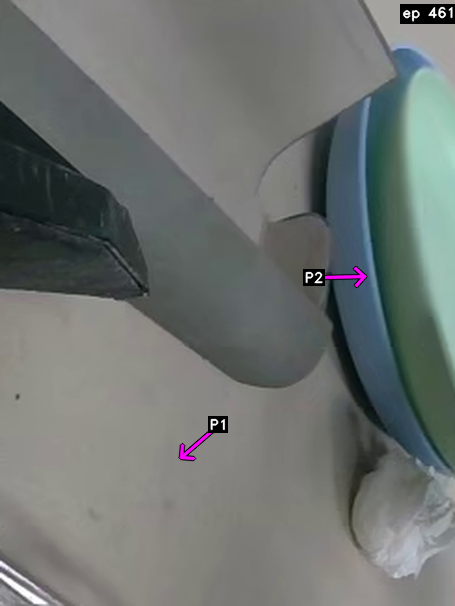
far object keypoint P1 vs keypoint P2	Keypoint P2.
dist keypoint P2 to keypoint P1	4.2 inches.
